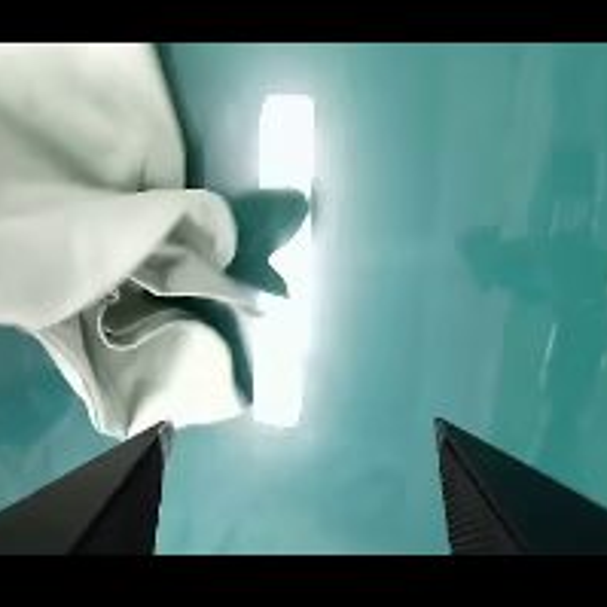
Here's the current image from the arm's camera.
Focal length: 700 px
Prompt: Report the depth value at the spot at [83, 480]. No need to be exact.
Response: Looks like 13 cm.

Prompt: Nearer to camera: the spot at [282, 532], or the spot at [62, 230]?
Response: The spot at [62, 230] is nearer the lens.

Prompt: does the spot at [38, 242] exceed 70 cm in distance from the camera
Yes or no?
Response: no

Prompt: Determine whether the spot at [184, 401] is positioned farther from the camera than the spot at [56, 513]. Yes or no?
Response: yes

